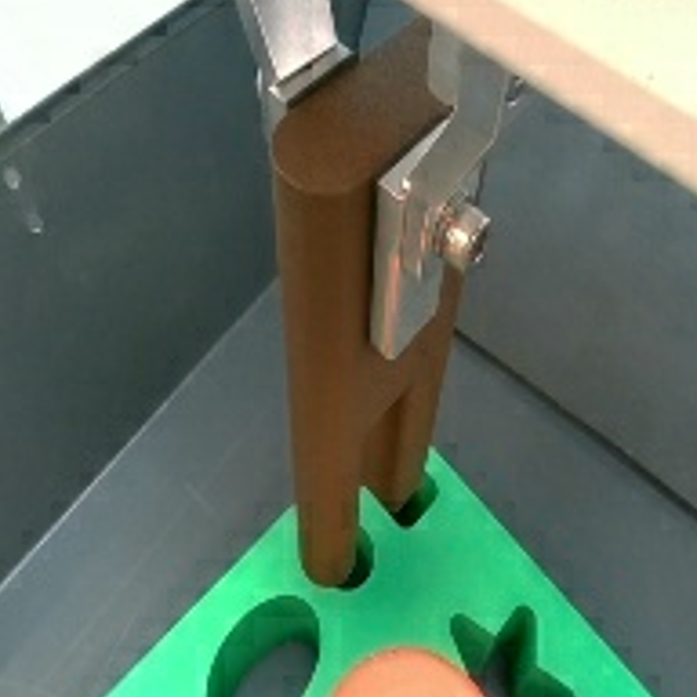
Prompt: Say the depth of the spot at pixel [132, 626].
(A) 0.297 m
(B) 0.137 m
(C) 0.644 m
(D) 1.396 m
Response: (A) 0.297 m

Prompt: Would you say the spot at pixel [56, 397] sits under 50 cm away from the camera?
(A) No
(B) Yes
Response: (B) Yes

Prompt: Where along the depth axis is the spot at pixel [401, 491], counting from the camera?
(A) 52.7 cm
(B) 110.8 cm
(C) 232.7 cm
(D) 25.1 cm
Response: (D) 25.1 cm

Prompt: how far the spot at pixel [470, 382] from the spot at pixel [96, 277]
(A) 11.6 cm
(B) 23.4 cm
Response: (B) 23.4 cm

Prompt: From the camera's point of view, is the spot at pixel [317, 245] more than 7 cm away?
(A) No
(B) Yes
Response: (B) Yes

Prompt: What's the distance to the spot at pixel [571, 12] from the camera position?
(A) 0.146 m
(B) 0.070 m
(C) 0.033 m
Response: (B) 0.070 m

